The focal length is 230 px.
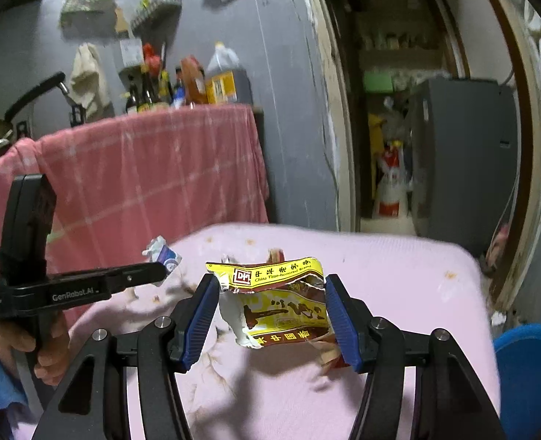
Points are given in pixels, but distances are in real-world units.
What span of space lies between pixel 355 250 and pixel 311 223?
1.537ft

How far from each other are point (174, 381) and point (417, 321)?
0.19 m

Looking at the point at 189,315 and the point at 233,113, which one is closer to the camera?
the point at 189,315

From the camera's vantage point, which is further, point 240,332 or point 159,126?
point 159,126

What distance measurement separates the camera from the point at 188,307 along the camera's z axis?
0.09 m

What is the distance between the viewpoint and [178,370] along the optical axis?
0.206ft

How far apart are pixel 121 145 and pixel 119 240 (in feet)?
0.51

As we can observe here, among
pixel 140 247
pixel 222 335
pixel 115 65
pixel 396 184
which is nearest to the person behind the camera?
pixel 222 335

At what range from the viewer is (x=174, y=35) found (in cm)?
65.5

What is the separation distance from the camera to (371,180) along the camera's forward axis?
141.5cm

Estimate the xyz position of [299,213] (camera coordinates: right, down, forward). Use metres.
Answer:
(0.098, -0.021, 0.751)

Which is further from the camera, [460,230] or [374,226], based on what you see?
[374,226]

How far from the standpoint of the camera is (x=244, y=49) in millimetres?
584

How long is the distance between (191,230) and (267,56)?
1.841 feet

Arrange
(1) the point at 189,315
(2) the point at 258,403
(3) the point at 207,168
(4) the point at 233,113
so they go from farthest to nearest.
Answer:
(4) the point at 233,113, (3) the point at 207,168, (2) the point at 258,403, (1) the point at 189,315

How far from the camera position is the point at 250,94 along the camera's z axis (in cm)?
64.1

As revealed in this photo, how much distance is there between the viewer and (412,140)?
3.811 feet

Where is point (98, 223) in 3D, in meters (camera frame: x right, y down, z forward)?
(-0.265, 0.006, 0.274)

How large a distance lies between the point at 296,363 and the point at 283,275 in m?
0.08

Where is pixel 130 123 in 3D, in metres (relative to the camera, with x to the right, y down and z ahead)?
(-0.233, -0.162, 0.300)

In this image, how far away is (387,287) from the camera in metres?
0.20

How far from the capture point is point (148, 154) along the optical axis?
13.55 inches

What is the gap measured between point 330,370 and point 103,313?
0.26 metres
